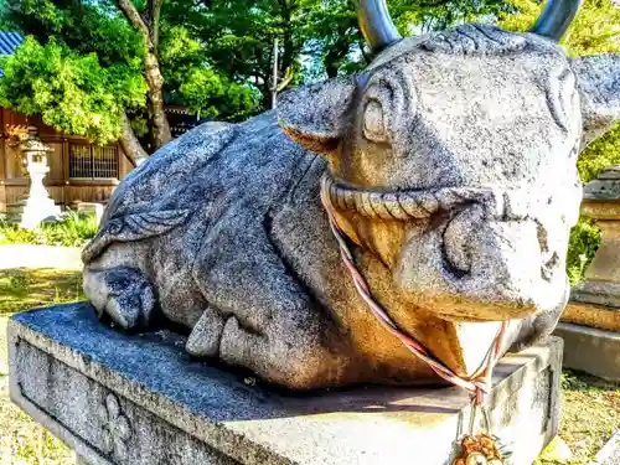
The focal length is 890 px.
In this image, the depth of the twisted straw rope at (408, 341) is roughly 2.01 metres.
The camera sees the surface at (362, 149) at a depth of 1.92 metres.
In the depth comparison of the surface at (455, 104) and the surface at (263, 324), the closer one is the surface at (455, 104).
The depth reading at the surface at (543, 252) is 1.79 metres.
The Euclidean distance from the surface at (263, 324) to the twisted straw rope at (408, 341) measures 0.41 metres.
